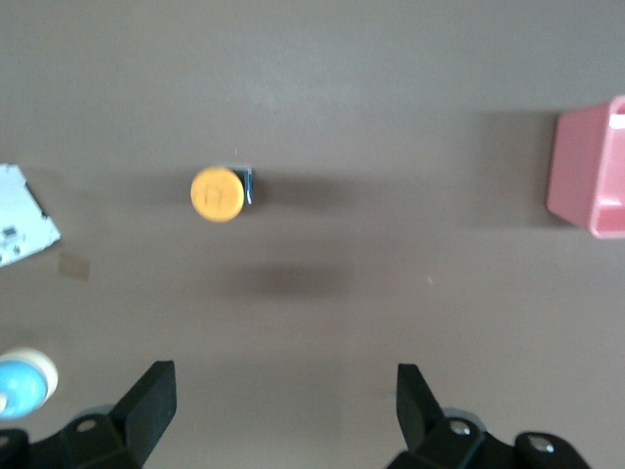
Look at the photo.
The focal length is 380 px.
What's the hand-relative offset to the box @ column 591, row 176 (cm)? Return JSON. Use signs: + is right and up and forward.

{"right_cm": 23.6, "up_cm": 9.1, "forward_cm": 14.8}

